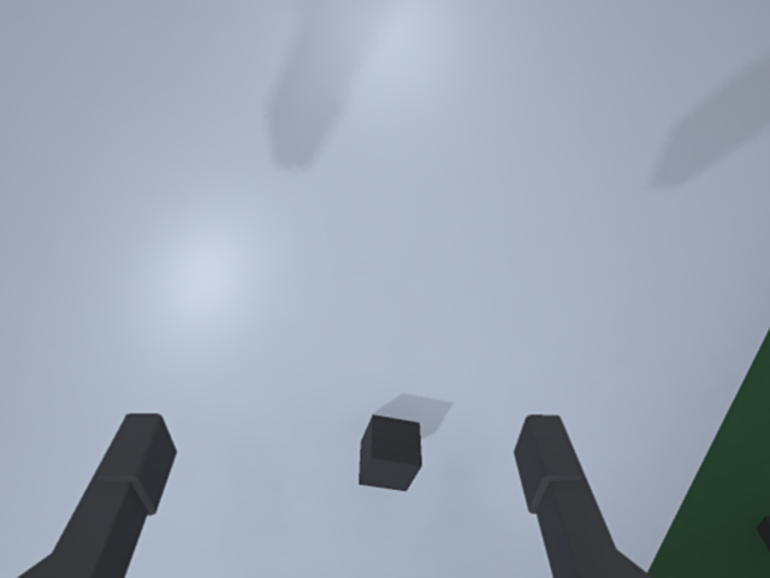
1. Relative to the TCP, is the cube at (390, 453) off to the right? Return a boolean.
True
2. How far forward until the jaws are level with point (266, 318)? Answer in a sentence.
Measured along the approach axis, the fingertips are short of point (266, 318) by 63 mm.
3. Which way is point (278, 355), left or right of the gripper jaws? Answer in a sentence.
Relative to the gripper, point (278, 355) is on the left.
